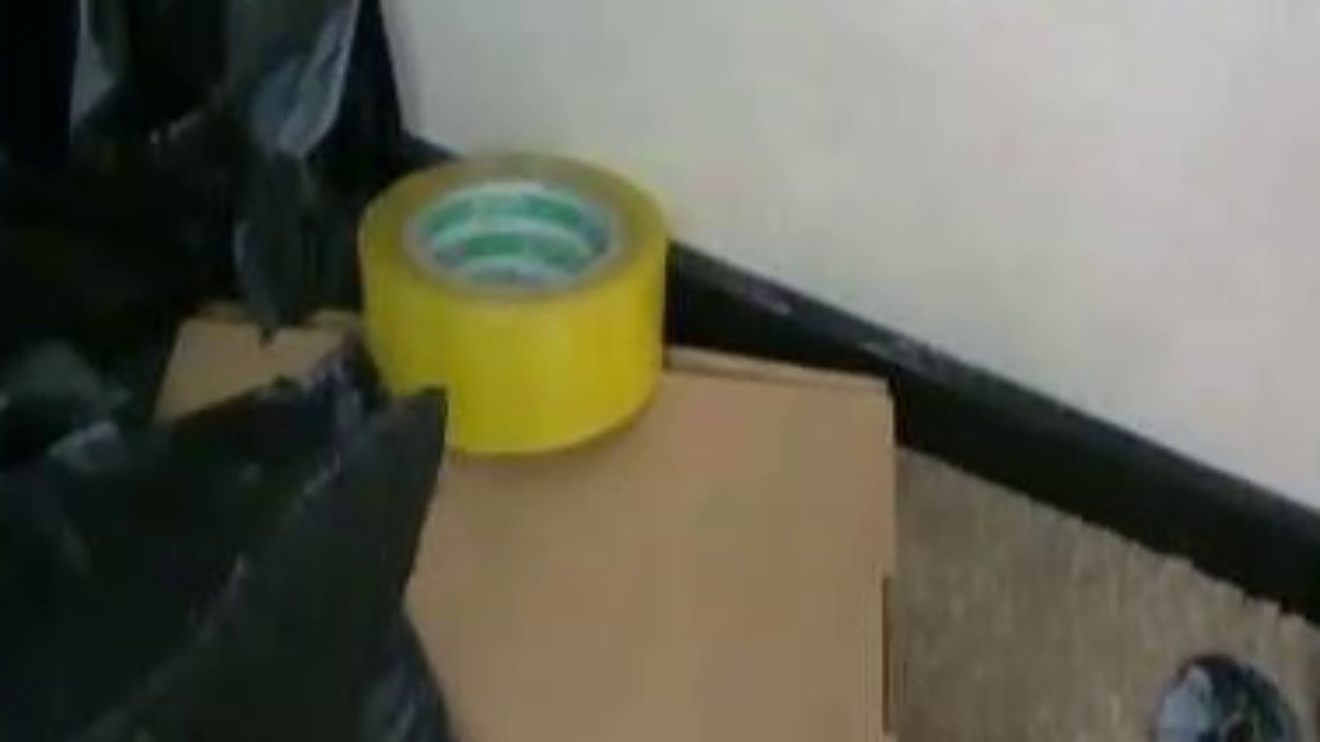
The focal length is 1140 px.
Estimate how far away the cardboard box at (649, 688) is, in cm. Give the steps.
Real span ~ 16.2 cm
Opposite edges: (447, 691), (888, 686)
Span in the image = sqrt((888 - 447)**2 + (691 - 686)**2) = 441 px
Depth = focal length * real span / span in the image = 1140 * 16.2 / 441 = 41.9 cm
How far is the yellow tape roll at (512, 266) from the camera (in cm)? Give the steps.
Real span ~ 11.6 cm
Opposite edges: (512, 155), (512, 453)
Span in the image = 453 - 155 = 298 px
Depth = focal length * real span / span in the image = 1140 * 11.6 / 298 = 44.4 cm
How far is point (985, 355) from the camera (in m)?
0.491
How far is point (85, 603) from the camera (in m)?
0.383
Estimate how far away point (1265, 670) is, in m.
0.509
